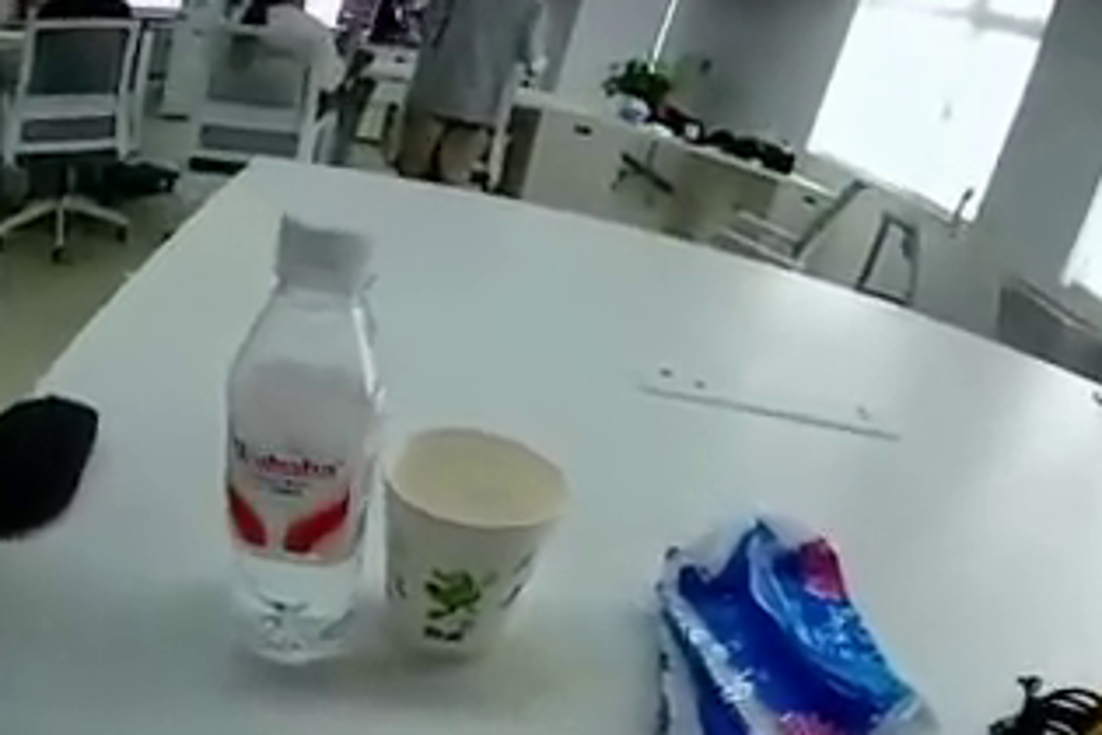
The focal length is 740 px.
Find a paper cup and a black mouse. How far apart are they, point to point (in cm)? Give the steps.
Paper cup: at (477, 498), depth: about 30.2 cm
Black mouse: at (33, 453), depth: about 28.8 cm
Gap across the image: about 22.9 cm
Depth gap = 30.2 - 28.8 = 1.4 cm
Distance = sqrt(gap across the image^2 + depth gap^2) = sqrt(22.9^2 + 1.4^2) = 22.9 cm
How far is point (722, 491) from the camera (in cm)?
50.5
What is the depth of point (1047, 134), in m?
2.571
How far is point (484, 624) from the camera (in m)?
0.301
